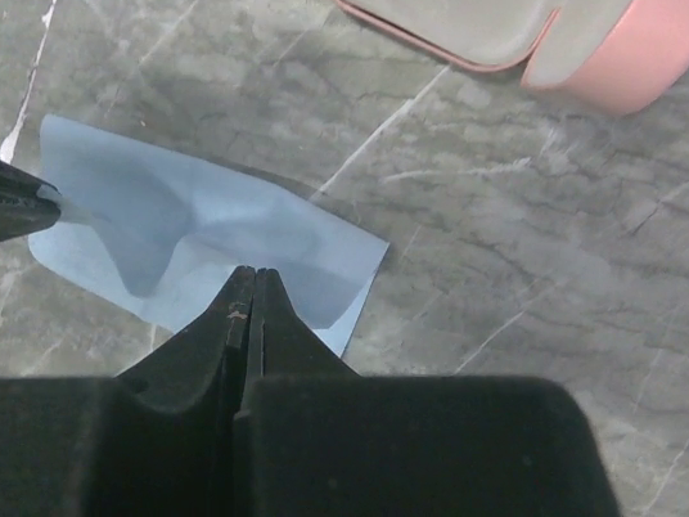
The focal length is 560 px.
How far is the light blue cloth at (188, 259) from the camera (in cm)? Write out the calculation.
True size ≈ 6.7 cm
Endpoints: (166, 327), (220, 167)
Apparent size = √((220 − 166)² + (327 − 167)²) = 169 px
Depth = focal length × true size / apparent size = 560 × 6.7 / 169 = 22.2 cm
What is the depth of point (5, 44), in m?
0.216
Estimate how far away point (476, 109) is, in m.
0.176
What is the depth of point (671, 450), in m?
0.179
